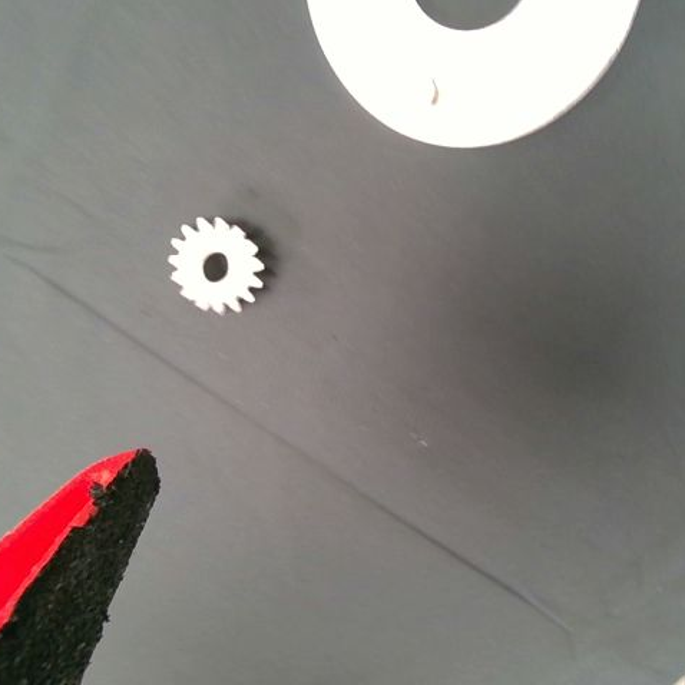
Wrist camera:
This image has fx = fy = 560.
the gear width, estimated	3.9 centimeters
viewer distance to the gear	25.1 centimeters
